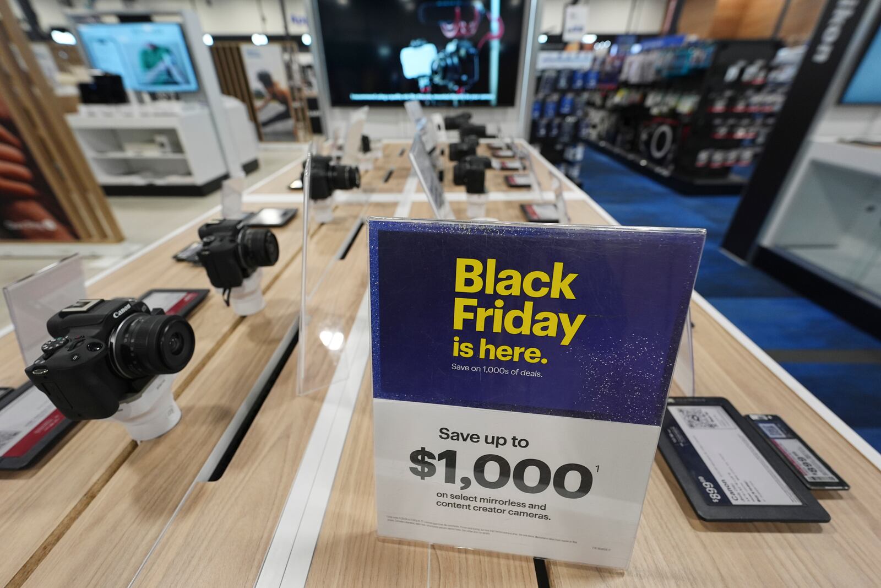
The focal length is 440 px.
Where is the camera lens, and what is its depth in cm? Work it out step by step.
Pixel: (152, 345)
Edges: (112, 352), (195, 338)
Span in the image = √((195 − 112)² + (352 − 338)²) = 84 px
True span ≈ 8.0 cm
Distance from the camera = focal length × true span ÷ span in the image = 440 × 8.0 ÷ 84 = 41.9 cm
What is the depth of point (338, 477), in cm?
46.1
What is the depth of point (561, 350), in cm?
32.6
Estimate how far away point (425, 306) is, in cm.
33.0
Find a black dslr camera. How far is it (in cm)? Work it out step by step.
Pixel: (108, 354)
Edges: (33, 383), (189, 324)
Span in the image = √((189 − 33)² + (383 − 324)²) = 167 px
True span ≈ 15.5 cm
Distance from the camera = focal length × true span ÷ span in the image = 440 × 15.5 ÷ 167 = 40.8 cm
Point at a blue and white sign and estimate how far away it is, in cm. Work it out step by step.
Pixel: (522, 380)
Edges: (479, 546), (561, 226)
Span in the image = √((561 − 479)² + (546 − 226)²) = 330 px
True span ≈ 25.0 cm
Distance from the camera = focal length × true span ÷ span in the image = 440 × 25.0 ÷ 330 = 33.3 cm
